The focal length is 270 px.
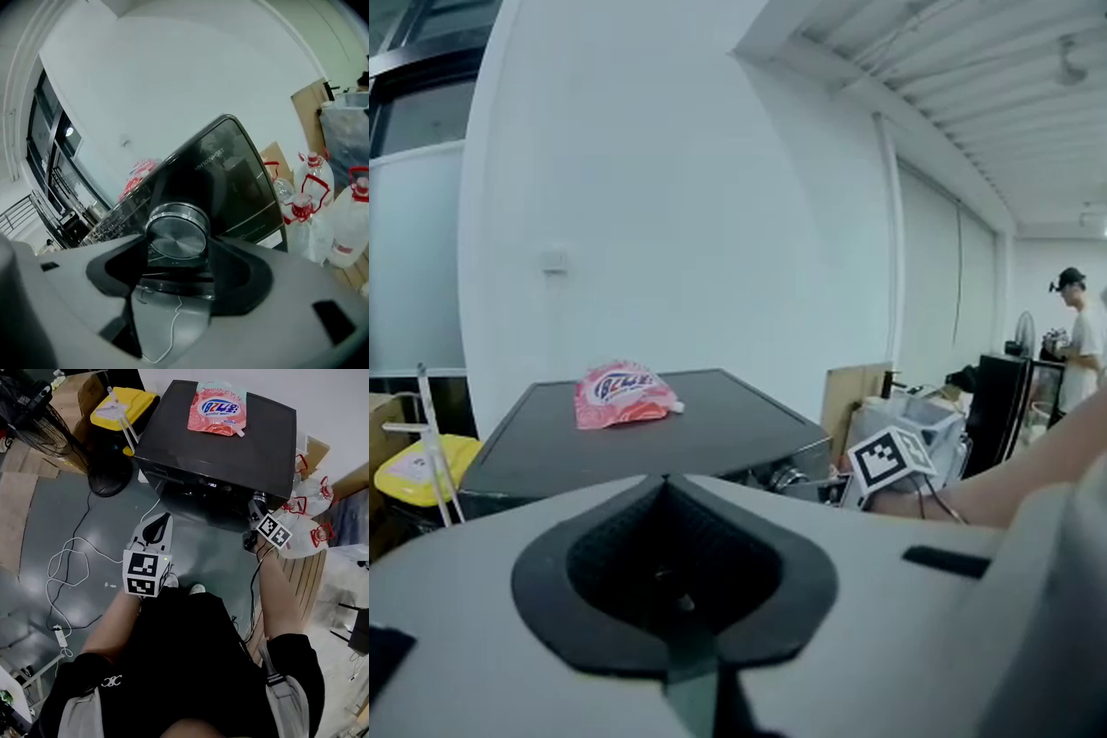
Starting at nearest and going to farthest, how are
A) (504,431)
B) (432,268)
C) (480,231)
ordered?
(504,431), (480,231), (432,268)

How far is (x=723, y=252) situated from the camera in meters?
1.08

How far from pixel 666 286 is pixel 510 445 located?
2.673 feet

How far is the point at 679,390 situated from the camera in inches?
26.20

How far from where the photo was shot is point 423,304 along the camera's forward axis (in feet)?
2.33

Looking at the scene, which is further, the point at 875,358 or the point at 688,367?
the point at 875,358

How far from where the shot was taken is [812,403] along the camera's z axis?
4.955 ft

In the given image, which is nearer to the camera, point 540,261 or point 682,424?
point 682,424

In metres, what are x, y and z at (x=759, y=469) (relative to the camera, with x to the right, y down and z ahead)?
(0.034, 0.143, 0.385)

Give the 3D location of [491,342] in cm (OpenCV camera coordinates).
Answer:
(-89.4, -8.7, 71.9)

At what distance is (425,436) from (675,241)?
3.399 feet

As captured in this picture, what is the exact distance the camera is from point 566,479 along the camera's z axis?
0.29m

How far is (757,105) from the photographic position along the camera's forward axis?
986 mm

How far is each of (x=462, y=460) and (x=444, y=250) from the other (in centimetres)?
100.5

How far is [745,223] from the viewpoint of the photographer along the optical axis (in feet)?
3.58

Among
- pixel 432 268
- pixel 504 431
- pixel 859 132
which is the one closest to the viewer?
pixel 504 431

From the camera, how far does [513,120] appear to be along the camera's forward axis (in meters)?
0.53

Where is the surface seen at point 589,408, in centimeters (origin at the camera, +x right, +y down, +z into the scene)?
(-28.9, 8.4, 47.7)

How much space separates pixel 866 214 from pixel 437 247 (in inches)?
91.29

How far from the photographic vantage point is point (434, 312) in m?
0.75

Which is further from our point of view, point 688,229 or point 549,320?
point 688,229

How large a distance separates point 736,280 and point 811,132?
960mm

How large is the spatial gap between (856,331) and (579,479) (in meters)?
1.58
